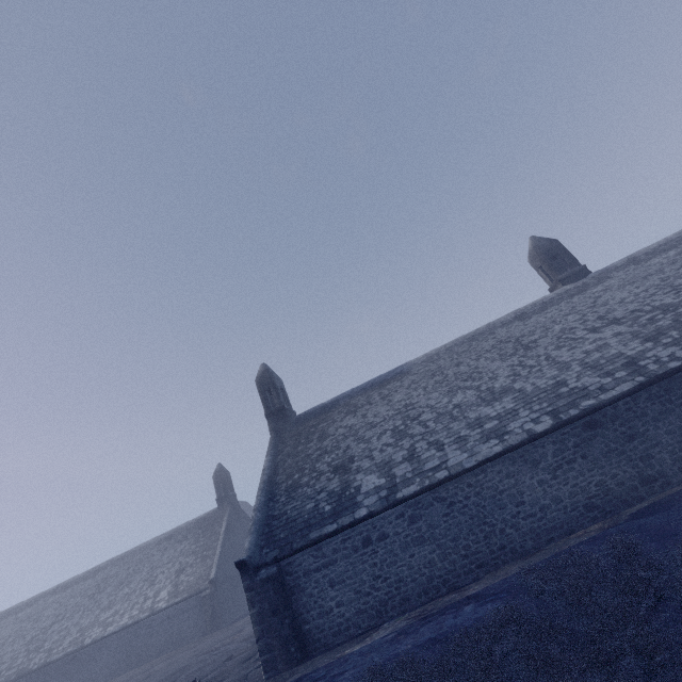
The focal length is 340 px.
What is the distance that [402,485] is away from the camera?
11914 mm

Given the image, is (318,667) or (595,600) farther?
(318,667)

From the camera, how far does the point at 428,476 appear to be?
11711mm

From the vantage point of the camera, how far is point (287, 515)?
517 inches

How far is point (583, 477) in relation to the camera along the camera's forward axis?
35.2 feet

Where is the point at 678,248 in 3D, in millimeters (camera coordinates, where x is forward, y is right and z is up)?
(18344, 18143, 4959)

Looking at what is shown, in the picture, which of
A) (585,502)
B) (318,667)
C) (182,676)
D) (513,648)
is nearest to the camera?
(513,648)

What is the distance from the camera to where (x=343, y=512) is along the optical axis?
12.0 meters

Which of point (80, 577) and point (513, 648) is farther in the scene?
point (80, 577)

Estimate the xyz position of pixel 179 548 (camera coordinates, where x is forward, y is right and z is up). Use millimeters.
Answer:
(31969, -15135, -19431)

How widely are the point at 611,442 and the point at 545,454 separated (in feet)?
6.66

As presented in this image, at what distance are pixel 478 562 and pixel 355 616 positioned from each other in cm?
420

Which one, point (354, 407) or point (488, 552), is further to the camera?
point (354, 407)

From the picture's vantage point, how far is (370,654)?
8562 millimetres

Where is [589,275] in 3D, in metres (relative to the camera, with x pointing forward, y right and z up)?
(19.67, 14.35, 3.78)

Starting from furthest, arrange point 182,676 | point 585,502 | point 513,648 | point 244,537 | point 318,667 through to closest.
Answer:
point 244,537, point 182,676, point 585,502, point 318,667, point 513,648

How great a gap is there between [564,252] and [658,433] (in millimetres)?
13388

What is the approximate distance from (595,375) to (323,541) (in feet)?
37.4

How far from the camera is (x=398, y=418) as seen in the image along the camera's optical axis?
15492 mm

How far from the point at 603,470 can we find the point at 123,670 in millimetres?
35449

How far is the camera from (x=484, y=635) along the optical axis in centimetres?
621

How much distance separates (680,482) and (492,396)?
5.76m

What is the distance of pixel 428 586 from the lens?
10516 mm
